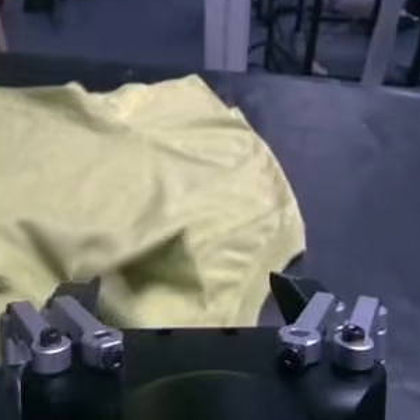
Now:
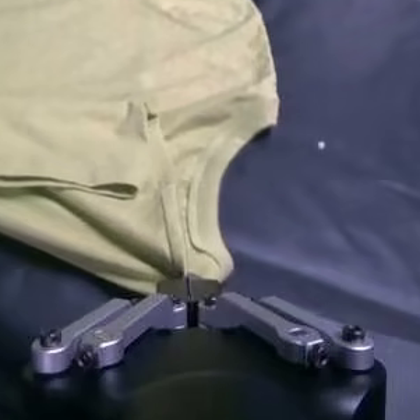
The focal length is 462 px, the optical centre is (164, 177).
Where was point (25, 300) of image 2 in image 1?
out of view
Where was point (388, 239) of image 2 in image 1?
out of view
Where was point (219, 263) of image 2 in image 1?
out of view
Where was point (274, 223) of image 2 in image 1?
out of view
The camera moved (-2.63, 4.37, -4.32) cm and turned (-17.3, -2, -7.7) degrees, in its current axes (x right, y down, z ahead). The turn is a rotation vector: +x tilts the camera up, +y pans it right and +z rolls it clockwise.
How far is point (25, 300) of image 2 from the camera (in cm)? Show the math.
Match in image 1: out of view, so can't triangulate
Depth by eye ≈ 25.2 cm
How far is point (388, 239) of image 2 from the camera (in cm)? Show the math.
Match in image 1: out of view, so can't triangulate
Depth by eye ≈ 28.6 cm
